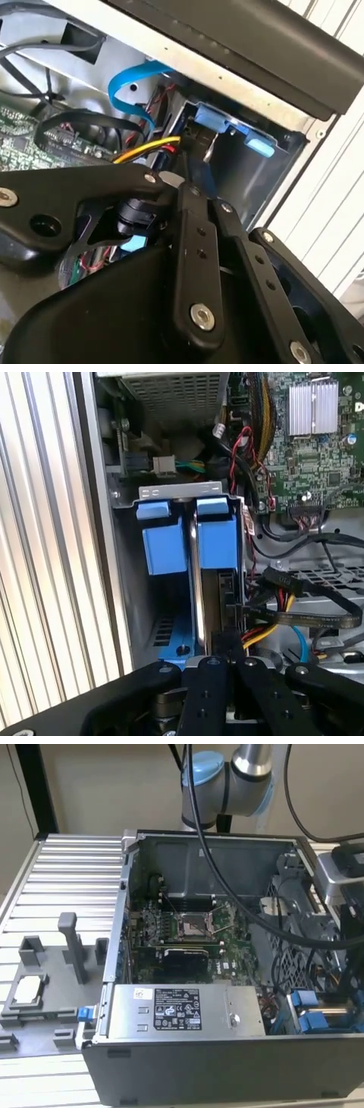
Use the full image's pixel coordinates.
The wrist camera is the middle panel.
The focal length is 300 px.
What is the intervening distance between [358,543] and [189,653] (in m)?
0.207

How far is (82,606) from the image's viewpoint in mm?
359

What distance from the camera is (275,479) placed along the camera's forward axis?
11.30 inches

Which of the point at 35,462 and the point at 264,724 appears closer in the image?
the point at 264,724

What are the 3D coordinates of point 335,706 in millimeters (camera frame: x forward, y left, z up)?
(87, -47, -46)

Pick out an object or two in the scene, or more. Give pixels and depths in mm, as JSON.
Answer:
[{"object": "disk", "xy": [215, 592], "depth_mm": 178}]

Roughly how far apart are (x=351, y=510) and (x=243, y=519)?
0.199m

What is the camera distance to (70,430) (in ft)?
1.033

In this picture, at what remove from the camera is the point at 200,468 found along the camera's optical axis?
9.21 inches

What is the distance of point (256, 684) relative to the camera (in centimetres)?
9.3

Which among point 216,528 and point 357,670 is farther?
point 357,670

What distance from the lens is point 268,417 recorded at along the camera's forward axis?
214 mm

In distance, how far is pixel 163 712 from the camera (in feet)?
0.319

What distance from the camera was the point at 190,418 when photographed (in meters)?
0.235

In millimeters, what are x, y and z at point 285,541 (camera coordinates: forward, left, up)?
(296, -104, 13)

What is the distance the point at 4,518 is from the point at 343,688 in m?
0.361

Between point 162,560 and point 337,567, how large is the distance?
22.4 cm

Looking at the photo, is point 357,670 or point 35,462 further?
point 35,462
